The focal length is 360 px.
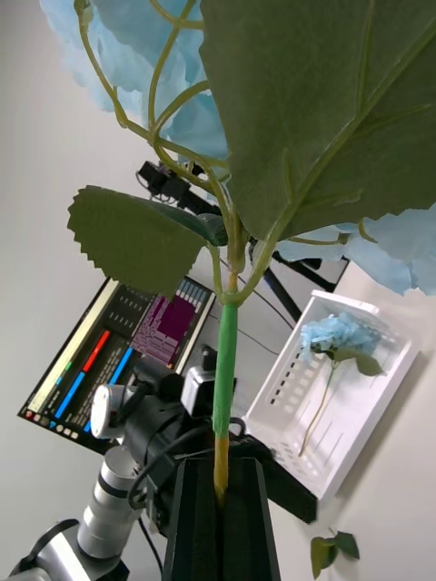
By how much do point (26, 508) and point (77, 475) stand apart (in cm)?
33.0

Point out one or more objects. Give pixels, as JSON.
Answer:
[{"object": "raised blue stem", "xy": [223, 382]}]

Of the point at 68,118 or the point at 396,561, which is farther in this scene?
the point at 68,118

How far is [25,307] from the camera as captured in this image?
83.02 inches

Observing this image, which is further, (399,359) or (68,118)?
(68,118)

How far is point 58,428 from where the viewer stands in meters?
1.69

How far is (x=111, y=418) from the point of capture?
415 millimetres

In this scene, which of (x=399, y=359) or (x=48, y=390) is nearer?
(x=399, y=359)

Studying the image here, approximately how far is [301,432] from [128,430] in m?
0.53

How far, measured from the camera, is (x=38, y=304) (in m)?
2.12

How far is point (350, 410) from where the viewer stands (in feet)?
2.29

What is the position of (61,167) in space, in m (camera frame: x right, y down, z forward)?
(-0.919, -0.753, 2.145)

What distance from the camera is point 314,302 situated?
0.84m

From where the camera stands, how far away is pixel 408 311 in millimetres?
699

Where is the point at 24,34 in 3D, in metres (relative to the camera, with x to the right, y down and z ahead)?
(-1.129, -1.539, 2.106)

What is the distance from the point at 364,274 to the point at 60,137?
200.5 centimetres

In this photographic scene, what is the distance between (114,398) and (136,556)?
259.9cm

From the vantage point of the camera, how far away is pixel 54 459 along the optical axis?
198.2cm
